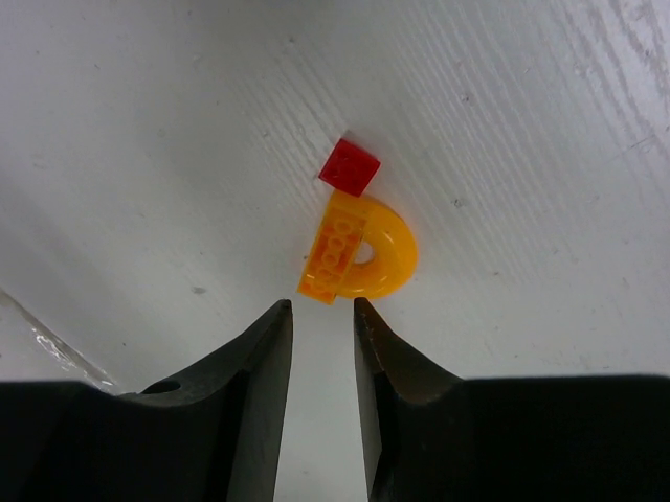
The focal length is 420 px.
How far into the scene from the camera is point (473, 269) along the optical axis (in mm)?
157

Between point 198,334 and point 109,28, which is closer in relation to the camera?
point 109,28

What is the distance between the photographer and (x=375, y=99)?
13.1 cm

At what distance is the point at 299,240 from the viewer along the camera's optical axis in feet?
0.55

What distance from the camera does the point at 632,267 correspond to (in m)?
0.14

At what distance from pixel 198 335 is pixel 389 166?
0.451 ft

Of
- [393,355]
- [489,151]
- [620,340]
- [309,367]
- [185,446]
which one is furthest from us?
[309,367]

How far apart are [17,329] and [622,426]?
0.31 metres

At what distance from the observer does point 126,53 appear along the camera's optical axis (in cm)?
14.1

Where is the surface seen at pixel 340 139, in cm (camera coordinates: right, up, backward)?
(0.1, 3.8, -13.9)

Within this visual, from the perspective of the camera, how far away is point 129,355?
24.1cm

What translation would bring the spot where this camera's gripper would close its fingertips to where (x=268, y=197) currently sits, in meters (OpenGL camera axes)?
(-0.021, 0.041, -0.011)

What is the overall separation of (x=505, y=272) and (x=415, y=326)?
45 millimetres

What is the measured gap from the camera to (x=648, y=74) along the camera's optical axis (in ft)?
0.36

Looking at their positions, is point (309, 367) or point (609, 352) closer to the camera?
point (609, 352)

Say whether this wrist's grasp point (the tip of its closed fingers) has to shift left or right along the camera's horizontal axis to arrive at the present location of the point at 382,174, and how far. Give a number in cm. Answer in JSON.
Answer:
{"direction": "right", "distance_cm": 2.1}

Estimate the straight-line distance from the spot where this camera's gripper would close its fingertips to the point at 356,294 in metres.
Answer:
0.03

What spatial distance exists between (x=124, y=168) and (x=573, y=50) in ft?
0.54

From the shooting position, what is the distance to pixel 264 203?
162 millimetres

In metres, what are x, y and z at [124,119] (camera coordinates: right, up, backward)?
(-0.081, 0.051, -0.155)

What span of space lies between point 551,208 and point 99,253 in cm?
19.7

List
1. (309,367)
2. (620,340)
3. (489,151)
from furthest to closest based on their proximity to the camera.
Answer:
(309,367), (620,340), (489,151)

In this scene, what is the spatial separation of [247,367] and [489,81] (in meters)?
0.10

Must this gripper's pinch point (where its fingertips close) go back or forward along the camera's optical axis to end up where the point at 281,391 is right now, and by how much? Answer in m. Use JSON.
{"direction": "back", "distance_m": 0.032}

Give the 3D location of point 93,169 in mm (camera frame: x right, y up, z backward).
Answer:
(-102, 35, -172)

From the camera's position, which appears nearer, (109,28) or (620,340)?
(109,28)

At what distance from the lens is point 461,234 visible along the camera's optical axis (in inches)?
5.92
